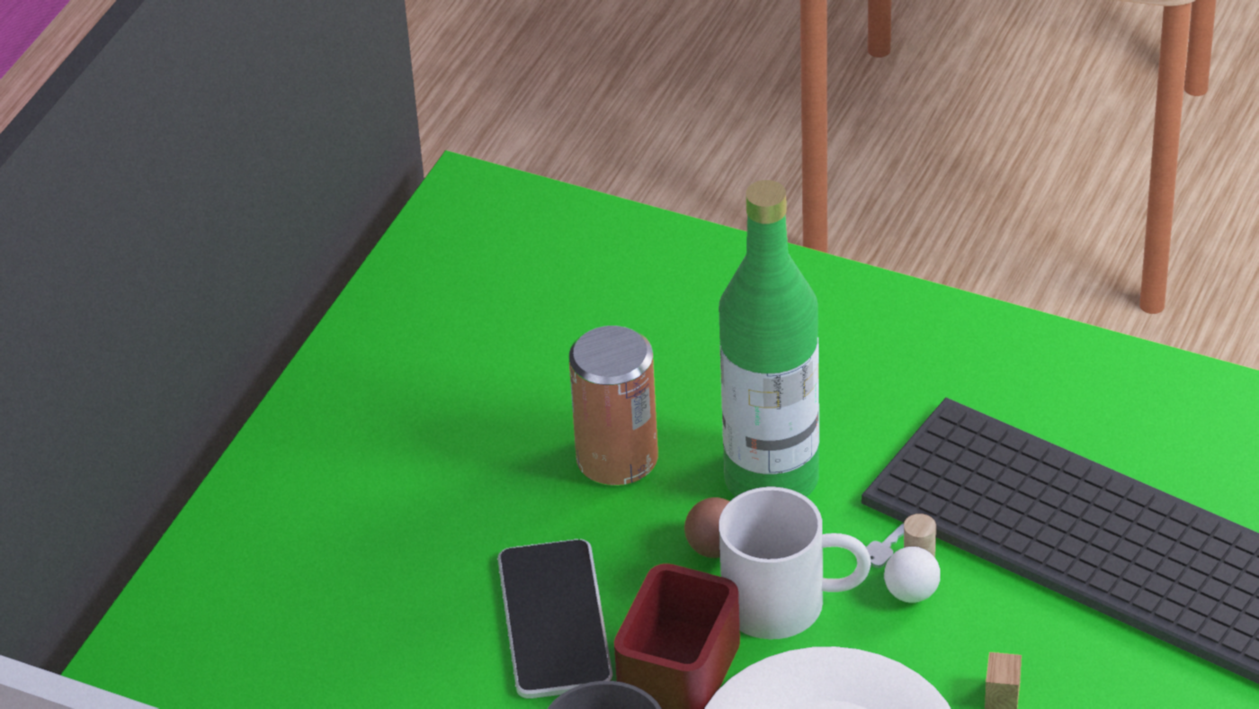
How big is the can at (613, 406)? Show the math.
Actual span ≈ 13.3 cm
Opposite edges: (608, 325), (619, 485)
Span in pixels = √((619 - 608)² + (485 - 325)²) = 160 px
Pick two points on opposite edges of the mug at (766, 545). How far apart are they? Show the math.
Actual span ≈ 10.8 cm
Opposite edges: (729, 502), (820, 609)
Span in pixels = √((820 - 729)² + (609 - 502)²) = 140 px
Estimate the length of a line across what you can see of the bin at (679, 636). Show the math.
Actual span ≈ 10.6 cm
Opposite edges: (651, 696), (709, 574)
Span in pixels = √((709 - 651)² + (696 - 574)²) = 135 px
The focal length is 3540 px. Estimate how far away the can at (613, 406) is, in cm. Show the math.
Depth = focal length × actual span / span in pixels = 3540 × 13.3 / 160 = 294.3 cm
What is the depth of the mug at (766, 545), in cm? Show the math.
Depth = focal length × actual span / span in pixels = 3540 × 10.8 / 140 = 273.1 cm
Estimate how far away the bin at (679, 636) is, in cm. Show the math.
Depth = focal length × actual span / span in pixels = 3540 × 10.6 / 135 = 278.0 cm
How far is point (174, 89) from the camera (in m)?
2.71
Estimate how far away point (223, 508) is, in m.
2.84
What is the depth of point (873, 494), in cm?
279.9
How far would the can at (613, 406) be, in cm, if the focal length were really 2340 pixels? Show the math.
Depth = focal length × actual span / span in pixels = 2340 × 13.3 / 160 = 194.5 cm
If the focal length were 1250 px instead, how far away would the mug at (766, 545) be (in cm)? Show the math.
Depth = focal length × actual span / span in pixels = 1250 × 10.8 / 140 = 96.4 cm
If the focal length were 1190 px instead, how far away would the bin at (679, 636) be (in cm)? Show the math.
Depth = focal length × actual span / span in pixels = 1190 × 10.6 / 135 = 93.4 cm
